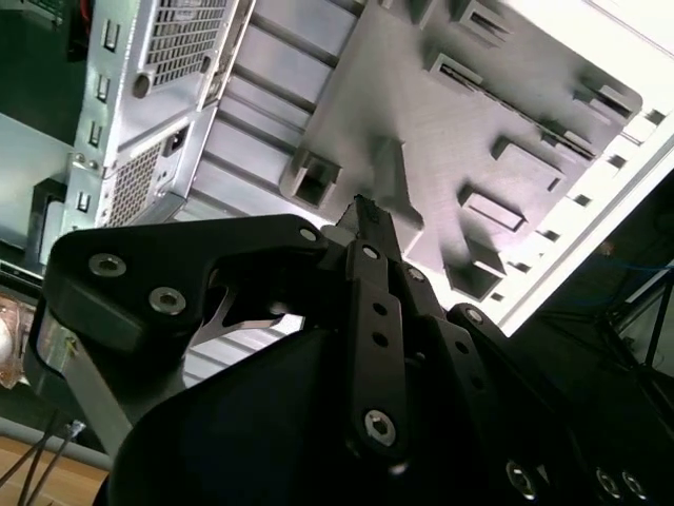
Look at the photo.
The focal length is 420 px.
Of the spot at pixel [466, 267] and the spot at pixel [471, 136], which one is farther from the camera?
The spot at pixel [466, 267].
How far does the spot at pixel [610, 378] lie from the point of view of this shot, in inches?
57.5 inches.
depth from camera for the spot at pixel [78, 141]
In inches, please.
7.4 inches.
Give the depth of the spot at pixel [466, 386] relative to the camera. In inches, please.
3.2 inches.
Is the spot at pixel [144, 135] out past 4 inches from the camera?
Yes.
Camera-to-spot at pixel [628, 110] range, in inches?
11.5 inches.
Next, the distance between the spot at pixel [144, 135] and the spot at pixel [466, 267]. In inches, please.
11.6 inches.
